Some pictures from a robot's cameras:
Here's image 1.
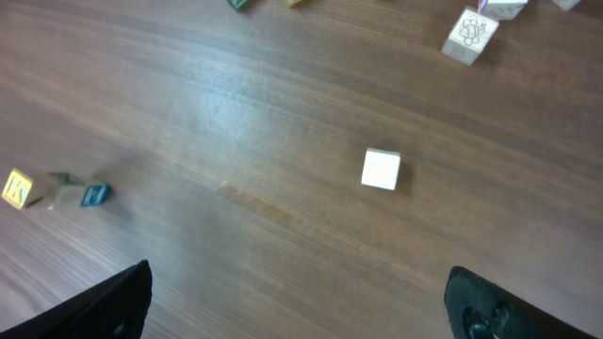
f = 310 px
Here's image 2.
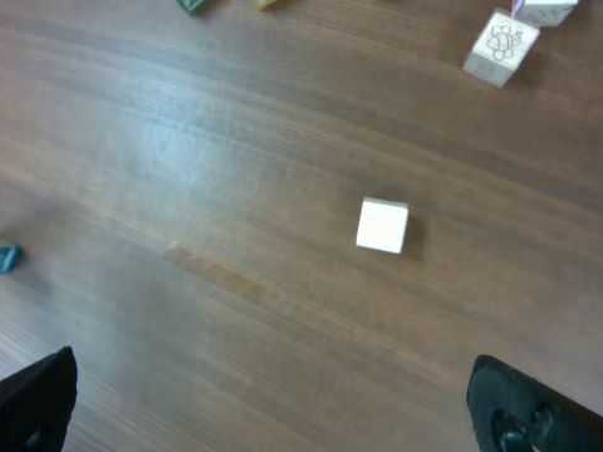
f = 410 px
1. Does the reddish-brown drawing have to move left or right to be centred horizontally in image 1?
left
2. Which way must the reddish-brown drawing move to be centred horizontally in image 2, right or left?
left
